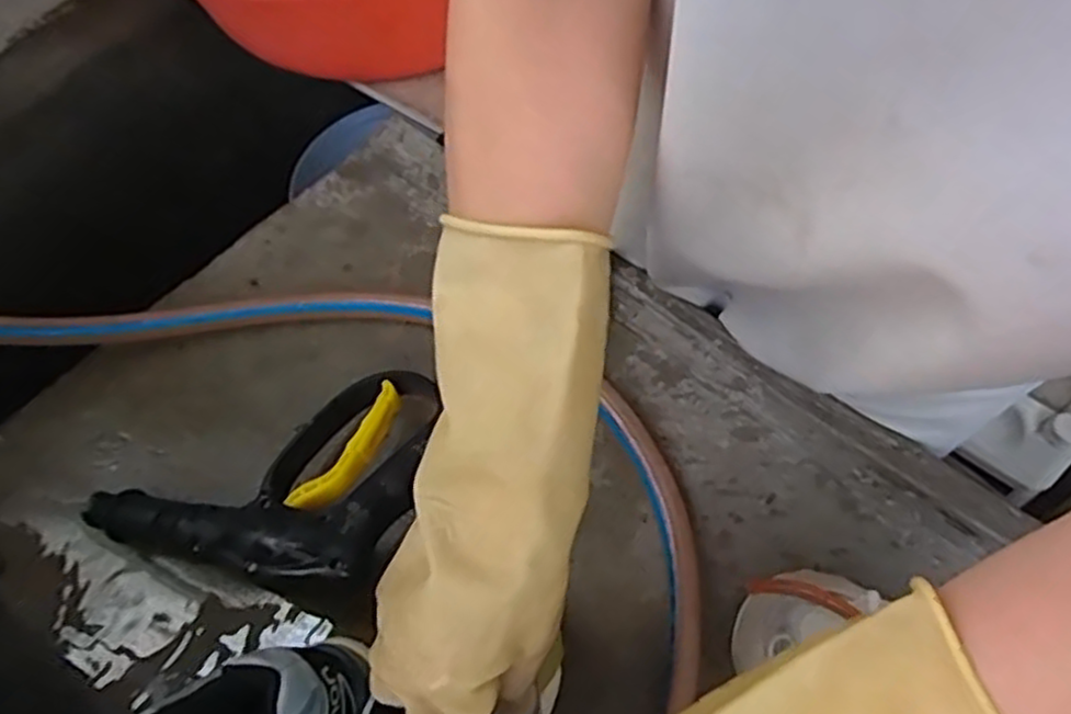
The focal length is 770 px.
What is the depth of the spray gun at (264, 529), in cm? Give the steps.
Opposite edges: (88, 499), (373, 610)
True span ≈ 21.4 cm
Span in pixels = √((373 − 88)² + (610 − 499)²) = 306 px
Distance from the camera = focal length × true span / span in pixels = 770 × 21.4 / 306 = 53.8 cm
